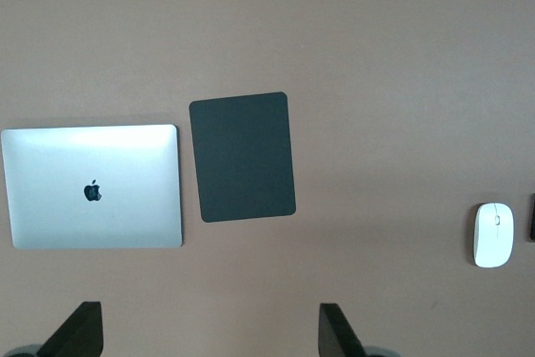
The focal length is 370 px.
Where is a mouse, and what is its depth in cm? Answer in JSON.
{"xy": [493, 234], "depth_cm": 60.9}
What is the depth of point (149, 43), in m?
0.607
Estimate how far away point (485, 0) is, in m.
0.585
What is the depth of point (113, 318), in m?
0.674
